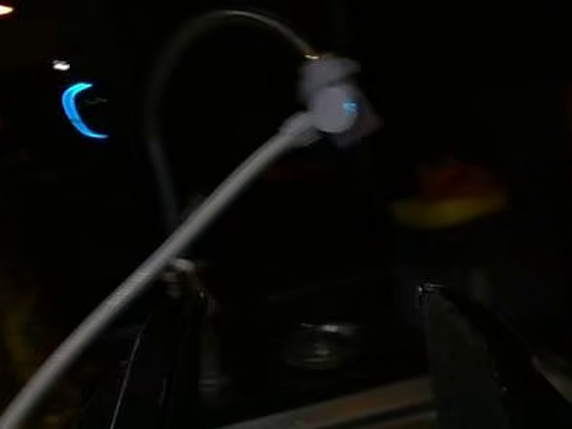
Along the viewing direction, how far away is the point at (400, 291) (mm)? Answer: 553
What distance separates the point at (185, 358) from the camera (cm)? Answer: 8.6
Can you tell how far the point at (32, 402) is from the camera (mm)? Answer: 359
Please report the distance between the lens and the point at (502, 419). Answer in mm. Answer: 73
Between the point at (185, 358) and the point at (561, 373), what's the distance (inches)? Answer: 17.4
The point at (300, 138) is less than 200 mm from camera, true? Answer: no
